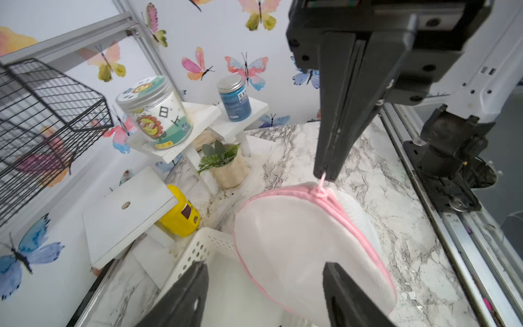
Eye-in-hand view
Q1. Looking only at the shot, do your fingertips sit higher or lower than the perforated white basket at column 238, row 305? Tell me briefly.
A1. The fingertips are higher in the shot.

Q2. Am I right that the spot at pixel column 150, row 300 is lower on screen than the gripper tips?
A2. Yes.

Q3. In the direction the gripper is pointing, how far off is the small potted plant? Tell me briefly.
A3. Approximately 35.6 cm.

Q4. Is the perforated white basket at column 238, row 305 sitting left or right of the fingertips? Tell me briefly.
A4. The perforated white basket? left.

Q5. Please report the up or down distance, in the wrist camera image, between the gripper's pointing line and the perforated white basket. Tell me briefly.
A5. Approximately 28.1 cm down.

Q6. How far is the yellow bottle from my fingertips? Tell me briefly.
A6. Close to 36.9 cm.

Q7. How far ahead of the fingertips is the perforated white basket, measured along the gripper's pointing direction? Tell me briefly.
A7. About 13.2 cm along the axis.

